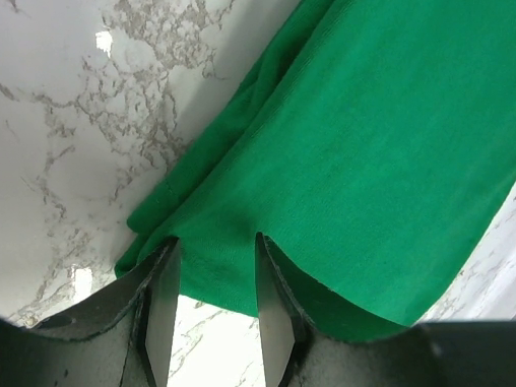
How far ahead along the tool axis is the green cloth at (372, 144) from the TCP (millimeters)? approximately 37 millimeters
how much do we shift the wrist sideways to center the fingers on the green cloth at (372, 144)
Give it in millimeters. 63 millimeters to the right
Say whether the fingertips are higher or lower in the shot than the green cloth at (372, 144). lower
